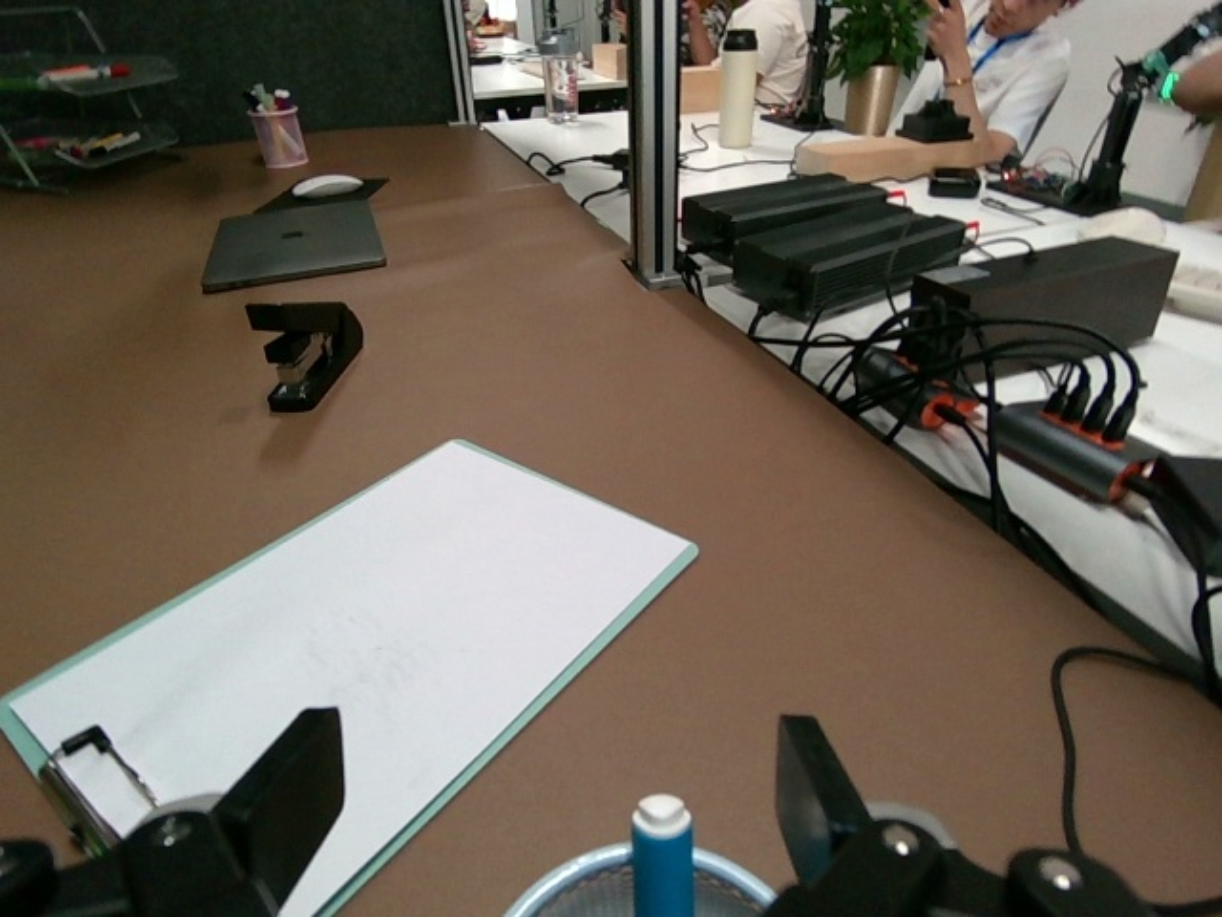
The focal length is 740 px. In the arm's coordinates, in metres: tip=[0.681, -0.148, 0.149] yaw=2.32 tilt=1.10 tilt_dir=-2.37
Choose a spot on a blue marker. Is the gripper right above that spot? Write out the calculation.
Blue marker: pixel (663, 864)
Where the gripper would land: (585, 881)
Offset right in the image ≈ 0.021 m
Offset up in the image ≈ -0.002 m
Image right, in the arm's axes = (cos(yaw), sin(yaw)) = (cos(2.32), sin(2.32)) = (-0.681, 0.732)
Image up, in the arm's axes = (-sin(yaw), cos(yaw)) = (-0.732, -0.681)
Move = offset right × image right + offset up × image up = 0.021 × (-0.681, 0.732) + (-0.002) × (-0.732, -0.681) = (-0.013, 0.017) m
Target = tip + move = (0.681, -0.148) + (-0.013, 0.017) = (0.668, -0.131) m
Length of the move = √((-0.013)² + 0.017²) = 0.021 m
Lined up (within 0.02 m)? 0.021 ≥ 0.02, so no
